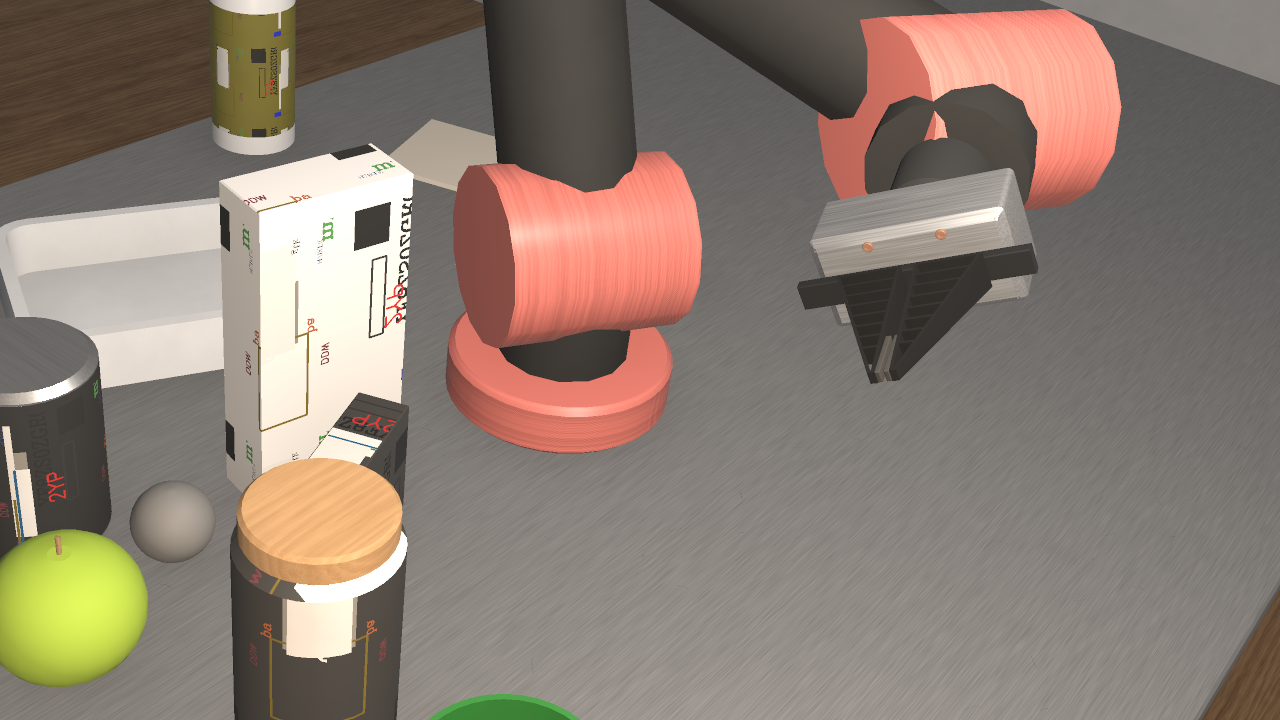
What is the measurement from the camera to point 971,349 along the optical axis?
3.497 feet

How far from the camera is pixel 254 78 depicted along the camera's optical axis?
1.124m

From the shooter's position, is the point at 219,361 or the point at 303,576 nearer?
the point at 303,576

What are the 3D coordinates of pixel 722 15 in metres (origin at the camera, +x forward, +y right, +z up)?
(0.804, 0.044, 0.186)

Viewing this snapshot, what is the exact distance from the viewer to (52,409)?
2.351 ft

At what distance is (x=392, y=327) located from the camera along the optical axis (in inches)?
32.18

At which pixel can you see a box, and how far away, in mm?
(310,300), 766 mm

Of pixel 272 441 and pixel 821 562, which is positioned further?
pixel 821 562

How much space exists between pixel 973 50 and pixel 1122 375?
40.0 cm

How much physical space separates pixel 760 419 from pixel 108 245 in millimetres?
449

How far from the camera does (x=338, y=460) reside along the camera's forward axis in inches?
25.50

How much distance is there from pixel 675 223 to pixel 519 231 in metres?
0.096

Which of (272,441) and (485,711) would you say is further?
(272,441)

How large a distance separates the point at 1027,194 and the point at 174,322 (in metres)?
0.500

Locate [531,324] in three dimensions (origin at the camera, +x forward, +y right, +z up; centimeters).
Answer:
(85.3, -6.2, 2.0)

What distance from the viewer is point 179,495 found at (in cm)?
76.4

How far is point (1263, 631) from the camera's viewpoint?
6.757 feet

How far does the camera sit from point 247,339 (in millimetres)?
768
